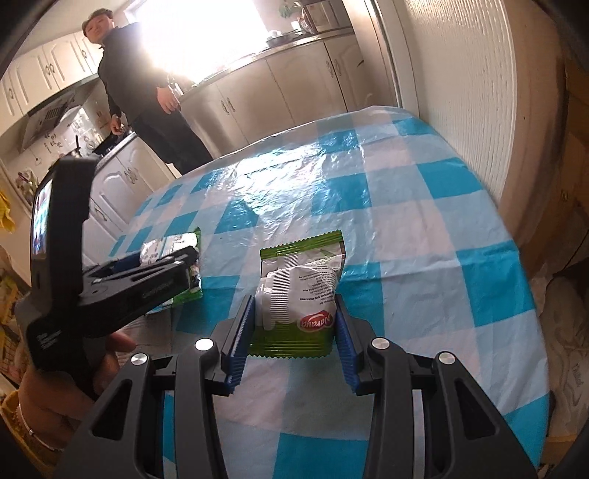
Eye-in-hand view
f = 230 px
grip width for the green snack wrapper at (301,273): 4.1 centimetres
